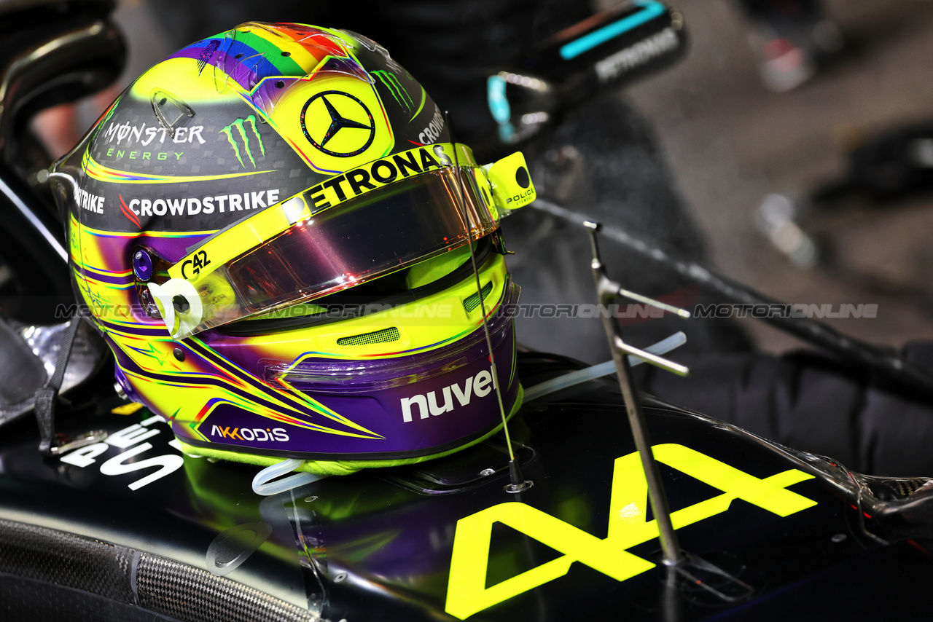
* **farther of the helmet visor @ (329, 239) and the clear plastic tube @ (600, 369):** the clear plastic tube
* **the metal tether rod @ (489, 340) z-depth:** 29.5 inches
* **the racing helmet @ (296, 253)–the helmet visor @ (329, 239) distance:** 0.8 inches
